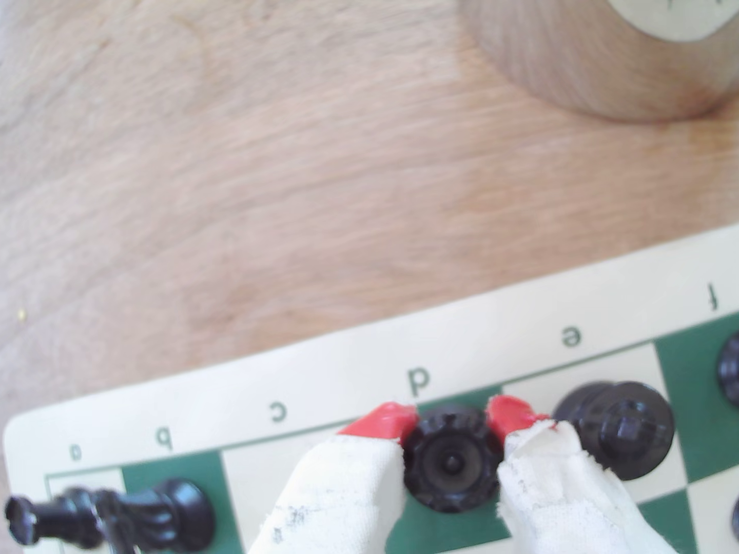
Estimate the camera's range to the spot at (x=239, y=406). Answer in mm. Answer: 163 mm.
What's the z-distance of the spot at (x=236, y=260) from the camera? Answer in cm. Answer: 17.5 cm.
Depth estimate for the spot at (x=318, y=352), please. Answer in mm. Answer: 161 mm.
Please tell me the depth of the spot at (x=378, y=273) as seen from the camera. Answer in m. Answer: 0.163 m.
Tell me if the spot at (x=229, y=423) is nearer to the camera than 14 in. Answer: Yes.
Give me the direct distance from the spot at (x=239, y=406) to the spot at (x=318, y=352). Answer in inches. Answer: 1.0 in.
